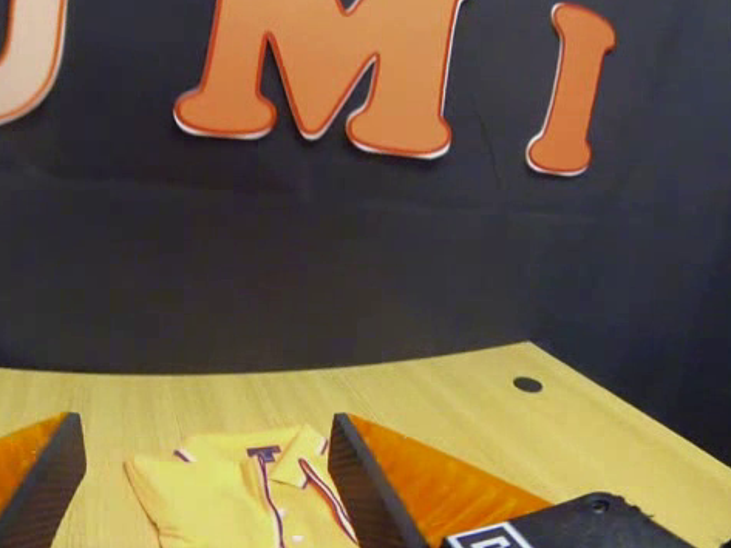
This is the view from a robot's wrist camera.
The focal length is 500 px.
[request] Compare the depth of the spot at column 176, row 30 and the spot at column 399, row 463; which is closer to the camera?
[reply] spot at column 399, row 463
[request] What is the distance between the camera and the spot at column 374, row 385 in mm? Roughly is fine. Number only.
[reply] 766
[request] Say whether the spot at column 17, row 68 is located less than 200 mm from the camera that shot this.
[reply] No
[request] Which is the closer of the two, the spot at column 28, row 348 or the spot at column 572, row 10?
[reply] spot at column 28, row 348
